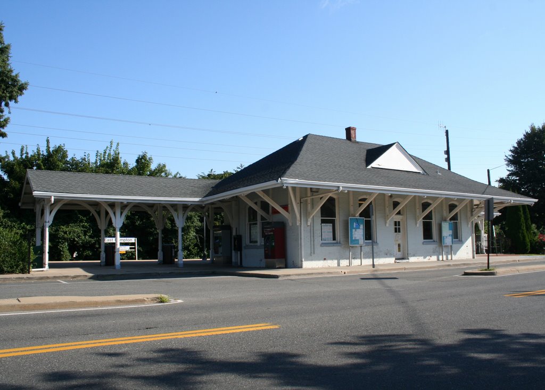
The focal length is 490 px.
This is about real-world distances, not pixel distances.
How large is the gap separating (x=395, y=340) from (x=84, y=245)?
30.6m

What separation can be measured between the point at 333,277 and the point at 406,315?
28.2 feet

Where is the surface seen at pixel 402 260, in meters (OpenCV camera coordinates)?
(6.22, 3.16, 23.69)

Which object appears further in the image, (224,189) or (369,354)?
(224,189)

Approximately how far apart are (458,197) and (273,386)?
21219 millimetres

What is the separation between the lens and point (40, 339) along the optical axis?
260 inches

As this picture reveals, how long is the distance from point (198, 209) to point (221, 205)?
2552 mm

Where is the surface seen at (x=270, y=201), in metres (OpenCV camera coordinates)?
(-0.10, 0.27, 20.12)

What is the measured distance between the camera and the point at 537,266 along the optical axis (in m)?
18.9

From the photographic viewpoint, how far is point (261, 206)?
22844 mm

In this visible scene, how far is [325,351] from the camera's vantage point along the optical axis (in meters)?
6.00

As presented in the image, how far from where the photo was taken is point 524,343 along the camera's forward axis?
645 centimetres

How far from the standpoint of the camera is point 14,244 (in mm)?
18469

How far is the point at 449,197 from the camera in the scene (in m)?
23.4

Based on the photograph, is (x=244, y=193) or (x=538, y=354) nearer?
(x=538, y=354)

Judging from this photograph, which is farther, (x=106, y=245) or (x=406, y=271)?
(x=106, y=245)

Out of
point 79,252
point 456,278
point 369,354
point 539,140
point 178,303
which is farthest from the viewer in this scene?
point 539,140

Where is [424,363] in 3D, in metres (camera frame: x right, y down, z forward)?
(1.70, 1.88, 5.53)

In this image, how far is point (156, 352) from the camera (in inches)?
232

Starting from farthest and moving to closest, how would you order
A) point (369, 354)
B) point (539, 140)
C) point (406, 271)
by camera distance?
1. point (539, 140)
2. point (406, 271)
3. point (369, 354)

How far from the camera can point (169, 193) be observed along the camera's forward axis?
23.7 meters

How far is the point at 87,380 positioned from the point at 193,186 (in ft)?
71.7

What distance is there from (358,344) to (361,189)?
14.1 m
